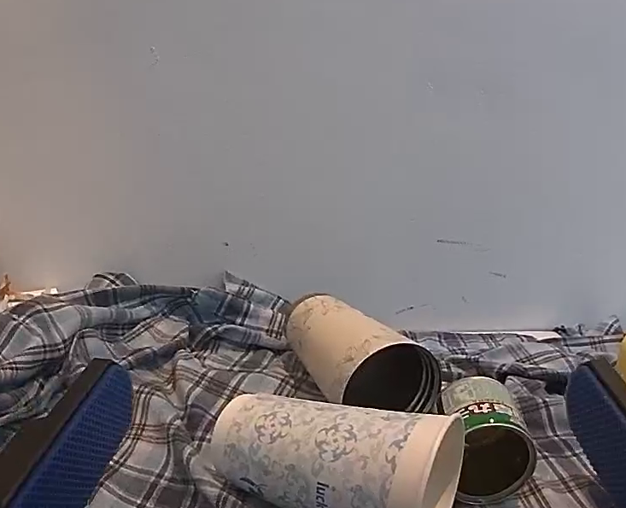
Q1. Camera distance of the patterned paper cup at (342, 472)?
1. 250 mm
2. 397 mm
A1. 1

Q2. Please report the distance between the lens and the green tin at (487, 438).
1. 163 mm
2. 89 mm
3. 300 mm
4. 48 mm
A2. 3

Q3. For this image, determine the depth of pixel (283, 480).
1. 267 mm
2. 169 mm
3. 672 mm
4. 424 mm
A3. 1

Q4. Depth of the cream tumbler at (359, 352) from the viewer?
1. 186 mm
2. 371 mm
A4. 2

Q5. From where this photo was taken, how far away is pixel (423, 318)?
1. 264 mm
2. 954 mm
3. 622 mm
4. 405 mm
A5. 3

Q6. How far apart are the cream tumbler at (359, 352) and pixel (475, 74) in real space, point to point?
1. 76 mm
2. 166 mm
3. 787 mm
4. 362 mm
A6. 4

